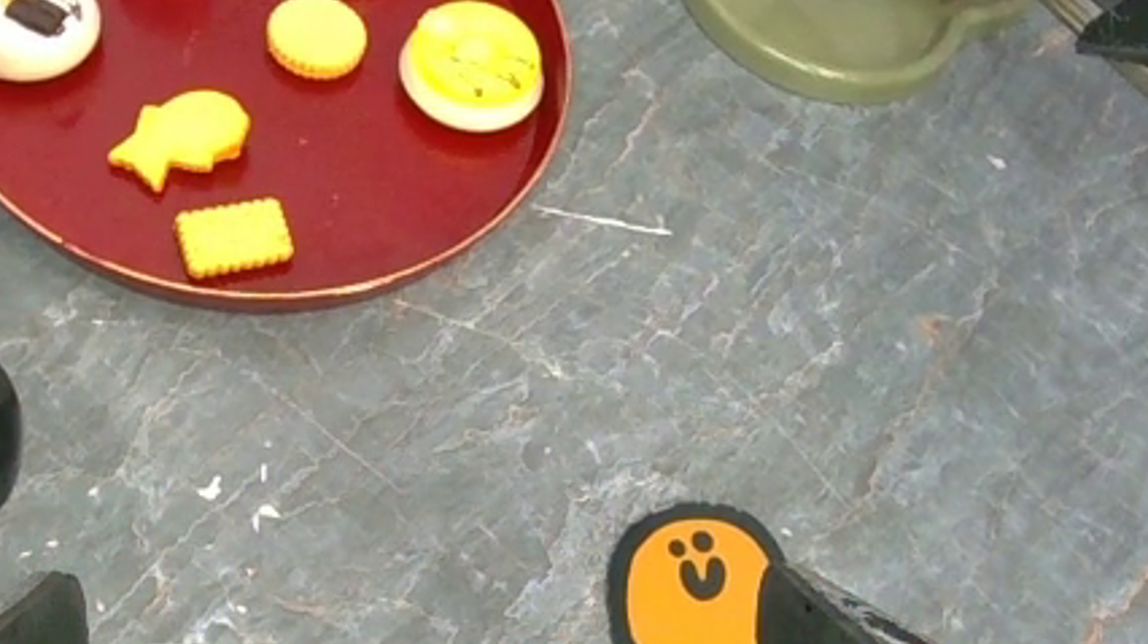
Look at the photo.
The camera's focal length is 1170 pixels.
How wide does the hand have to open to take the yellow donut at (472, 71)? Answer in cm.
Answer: 7
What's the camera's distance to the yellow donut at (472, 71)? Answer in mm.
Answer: 545
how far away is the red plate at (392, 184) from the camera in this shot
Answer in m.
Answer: 0.55
